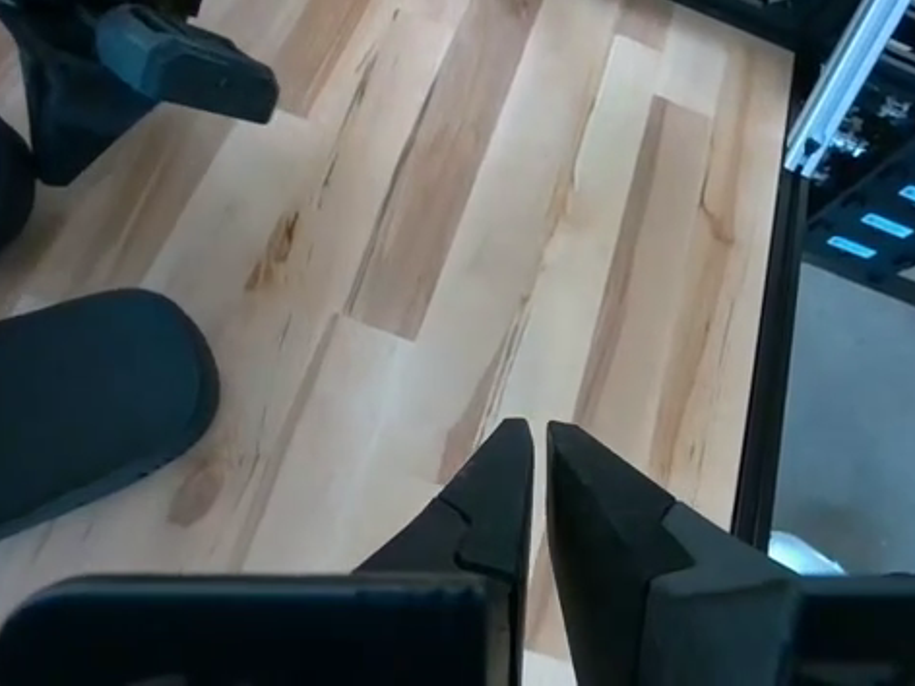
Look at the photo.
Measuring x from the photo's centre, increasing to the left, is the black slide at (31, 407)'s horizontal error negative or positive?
positive
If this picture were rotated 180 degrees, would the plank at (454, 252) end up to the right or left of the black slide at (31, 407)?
left
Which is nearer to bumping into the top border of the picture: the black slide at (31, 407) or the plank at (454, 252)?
the plank
